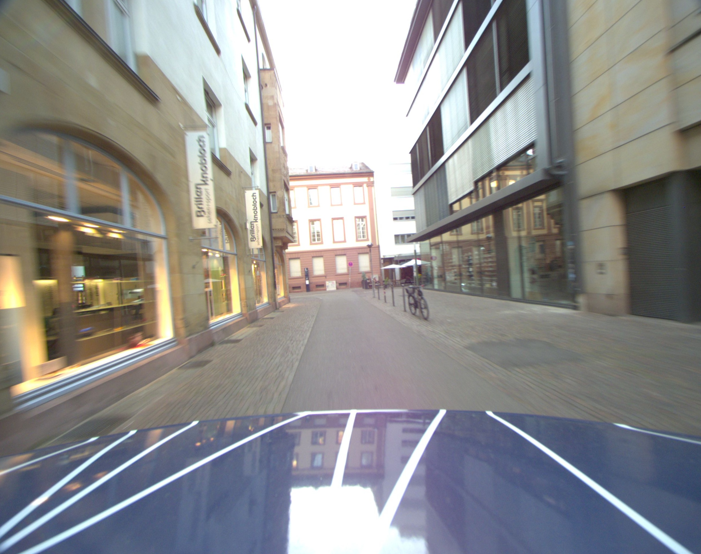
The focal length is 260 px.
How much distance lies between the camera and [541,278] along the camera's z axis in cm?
1010

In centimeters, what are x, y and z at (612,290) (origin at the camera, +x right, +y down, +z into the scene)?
(648, 34, 645)

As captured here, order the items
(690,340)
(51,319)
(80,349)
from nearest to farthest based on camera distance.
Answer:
(51,319) < (80,349) < (690,340)

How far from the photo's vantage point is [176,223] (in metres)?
5.55

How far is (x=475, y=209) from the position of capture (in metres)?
10.9

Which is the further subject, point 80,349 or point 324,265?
point 324,265

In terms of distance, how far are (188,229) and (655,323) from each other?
1077cm

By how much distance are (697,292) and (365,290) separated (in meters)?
22.9

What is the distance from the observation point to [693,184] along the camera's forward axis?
520cm

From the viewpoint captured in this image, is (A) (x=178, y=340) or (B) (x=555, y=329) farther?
(B) (x=555, y=329)

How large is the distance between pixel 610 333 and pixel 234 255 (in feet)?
34.6

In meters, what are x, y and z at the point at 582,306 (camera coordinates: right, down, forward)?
(6.45, 0.81, 7.25)

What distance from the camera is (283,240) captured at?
1501 cm

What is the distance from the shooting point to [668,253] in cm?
551

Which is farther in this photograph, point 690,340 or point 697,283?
point 697,283

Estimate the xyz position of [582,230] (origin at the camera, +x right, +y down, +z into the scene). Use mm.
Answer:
(6269, -1266, 7048)

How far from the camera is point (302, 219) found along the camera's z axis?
30970 millimetres

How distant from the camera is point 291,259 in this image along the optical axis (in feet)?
102

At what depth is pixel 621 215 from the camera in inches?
250

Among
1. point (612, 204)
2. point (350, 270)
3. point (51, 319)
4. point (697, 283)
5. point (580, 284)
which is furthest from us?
point (350, 270)

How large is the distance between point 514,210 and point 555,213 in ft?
8.49

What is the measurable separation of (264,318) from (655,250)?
473 inches

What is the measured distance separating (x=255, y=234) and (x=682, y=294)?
1134cm
